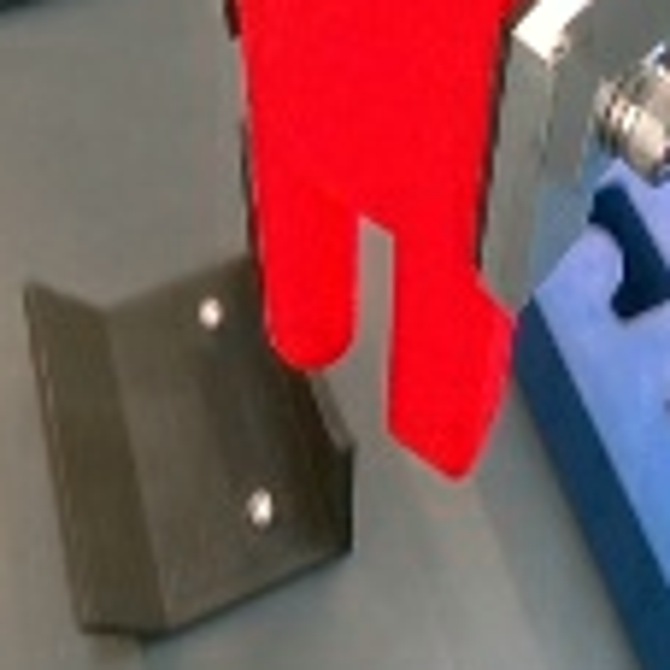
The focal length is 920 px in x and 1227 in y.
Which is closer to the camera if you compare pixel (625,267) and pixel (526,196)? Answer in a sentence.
Of pixel (625,267) and pixel (526,196), the lower depth value goes to pixel (526,196).
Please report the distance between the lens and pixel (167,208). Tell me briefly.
The depth of pixel (167,208) is 45.1 cm.
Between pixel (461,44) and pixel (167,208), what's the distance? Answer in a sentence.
The direct distance between pixel (461,44) and pixel (167,208) works out to 34.8 cm.
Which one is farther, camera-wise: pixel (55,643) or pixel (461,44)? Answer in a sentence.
Between pixel (55,643) and pixel (461,44), the greater distance from the camera belongs to pixel (55,643).
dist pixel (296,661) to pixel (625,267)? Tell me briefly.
Going straight from pixel (296,661) to pixel (625,267) covers 19.5 cm.
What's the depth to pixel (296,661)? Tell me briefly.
The range from the camera to pixel (296,661) is 36.3 cm.
